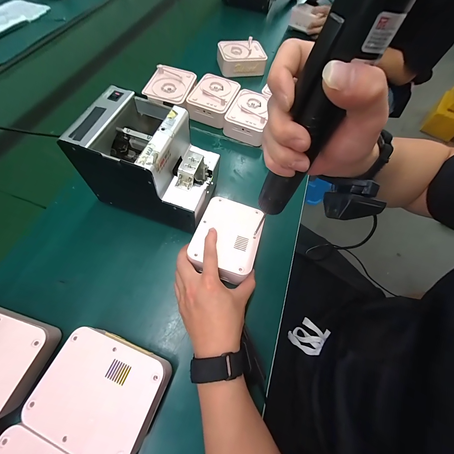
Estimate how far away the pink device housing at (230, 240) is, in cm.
34.2
